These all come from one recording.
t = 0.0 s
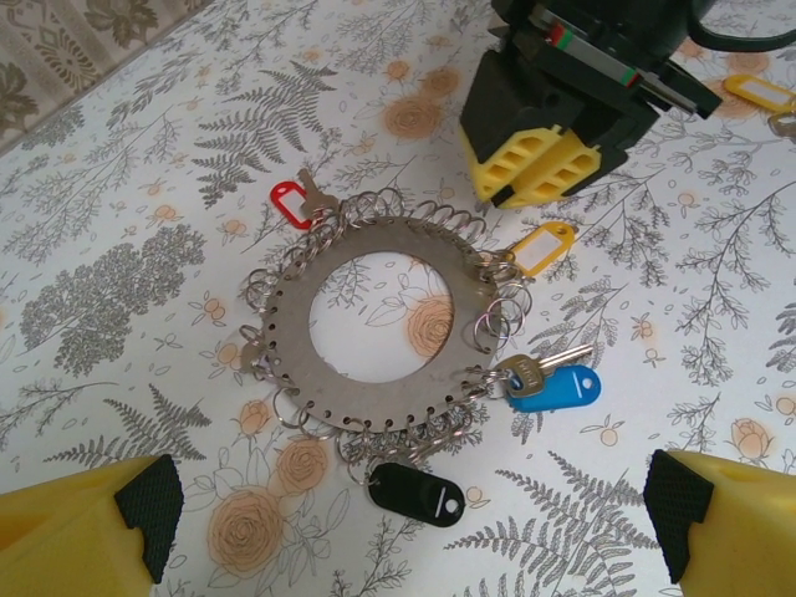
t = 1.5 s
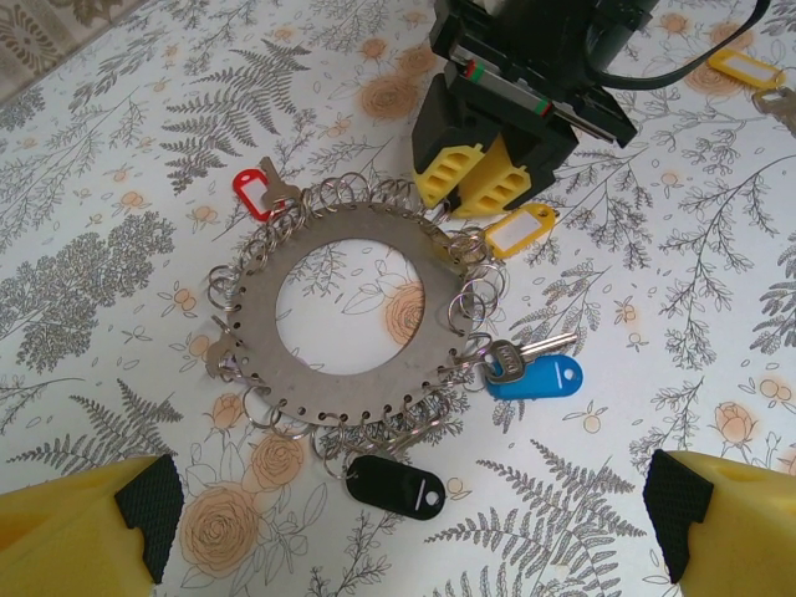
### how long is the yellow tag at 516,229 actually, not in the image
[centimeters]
4.4 cm

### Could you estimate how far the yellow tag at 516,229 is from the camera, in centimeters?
28.5 cm

